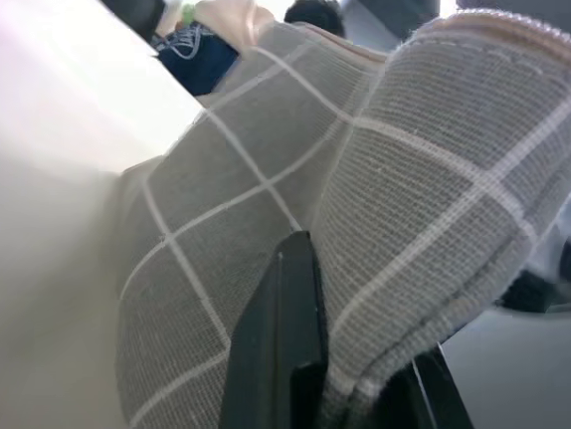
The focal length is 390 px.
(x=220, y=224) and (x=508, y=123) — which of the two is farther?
(x=220, y=224)

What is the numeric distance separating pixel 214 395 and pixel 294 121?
90 mm

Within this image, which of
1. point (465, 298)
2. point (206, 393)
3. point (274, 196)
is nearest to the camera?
point (465, 298)

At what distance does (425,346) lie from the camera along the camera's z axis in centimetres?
6.0

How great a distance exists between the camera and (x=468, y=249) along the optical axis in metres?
0.062

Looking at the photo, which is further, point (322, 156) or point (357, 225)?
point (322, 156)

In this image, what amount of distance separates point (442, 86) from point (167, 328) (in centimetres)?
8.9

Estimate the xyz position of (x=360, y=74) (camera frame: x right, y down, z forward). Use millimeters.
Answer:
(25, -47, 132)

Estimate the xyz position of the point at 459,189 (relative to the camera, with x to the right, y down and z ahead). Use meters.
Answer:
(0.028, -0.004, 0.064)

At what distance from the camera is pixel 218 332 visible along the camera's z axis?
97mm

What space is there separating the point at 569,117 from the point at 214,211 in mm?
97

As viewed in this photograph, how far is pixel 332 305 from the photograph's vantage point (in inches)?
2.58

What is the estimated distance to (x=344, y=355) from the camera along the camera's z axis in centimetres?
6.0

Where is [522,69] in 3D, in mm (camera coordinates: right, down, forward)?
(41, -25, 67)

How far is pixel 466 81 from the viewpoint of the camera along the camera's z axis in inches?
2.78

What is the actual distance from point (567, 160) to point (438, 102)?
0.078 feet

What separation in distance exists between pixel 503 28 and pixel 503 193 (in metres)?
0.033

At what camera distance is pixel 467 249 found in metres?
0.062

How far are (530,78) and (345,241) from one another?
42 mm

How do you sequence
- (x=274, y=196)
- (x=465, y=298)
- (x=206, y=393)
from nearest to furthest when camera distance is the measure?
(x=465, y=298) → (x=206, y=393) → (x=274, y=196)

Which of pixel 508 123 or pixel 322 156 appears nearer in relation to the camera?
pixel 508 123

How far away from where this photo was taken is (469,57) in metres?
0.072

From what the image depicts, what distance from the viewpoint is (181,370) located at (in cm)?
9.4
